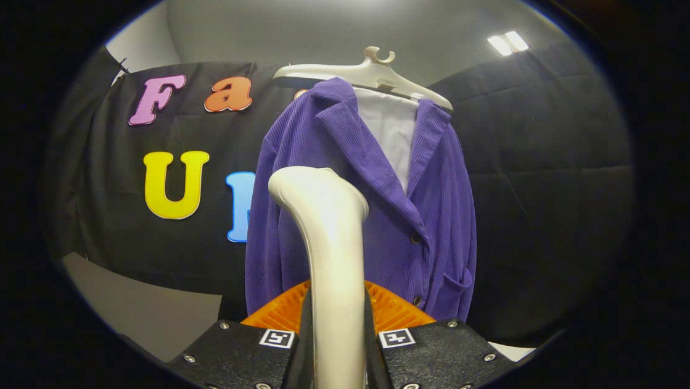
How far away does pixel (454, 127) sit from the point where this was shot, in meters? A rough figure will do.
0.81 meters
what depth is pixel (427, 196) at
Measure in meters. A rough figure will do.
0.29 meters
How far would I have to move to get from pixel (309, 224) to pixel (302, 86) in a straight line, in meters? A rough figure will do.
0.30 meters
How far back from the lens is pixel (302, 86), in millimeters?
303 millimeters
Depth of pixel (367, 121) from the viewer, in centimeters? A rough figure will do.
28 centimeters
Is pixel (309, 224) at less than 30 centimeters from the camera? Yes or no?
yes
